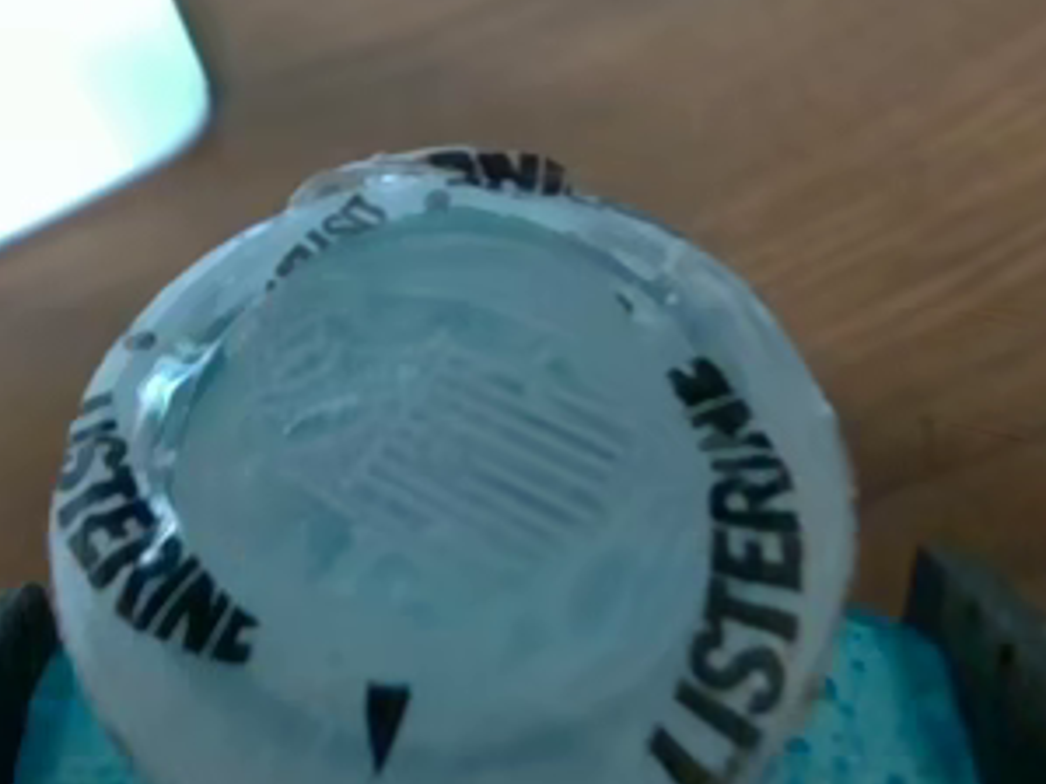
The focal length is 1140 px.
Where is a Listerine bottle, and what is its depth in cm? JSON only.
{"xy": [453, 495], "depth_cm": 7.1}
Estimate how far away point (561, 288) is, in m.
0.079
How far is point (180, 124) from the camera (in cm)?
27.6
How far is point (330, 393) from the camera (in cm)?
7.6
